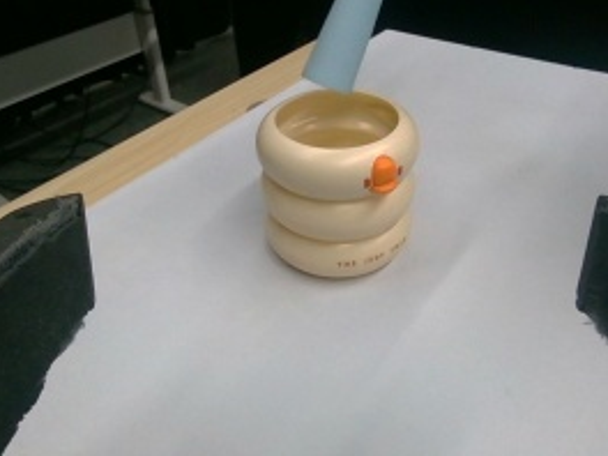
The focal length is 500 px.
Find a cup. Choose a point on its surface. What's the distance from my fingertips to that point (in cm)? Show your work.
Where the fingertips would meet: pixel (332, 212), depth ≈ 11.4 cm
Cup: pixel (353, 208), depth ≈ 29.8 cm
Forward = object depth − fingertip depth = 29.8 − 11.4 = 18.4 cm
Right of the fingertips ≈ 2.8 cm
Down from the fingertips ≈ 1.0 cm
Total distance = √(forward² + right² + down²) = √(18.4² + 2.8² + 1.0²) = 18.6 cm
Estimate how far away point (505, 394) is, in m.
0.266
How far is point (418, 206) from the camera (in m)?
0.397
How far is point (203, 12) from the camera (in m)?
2.369
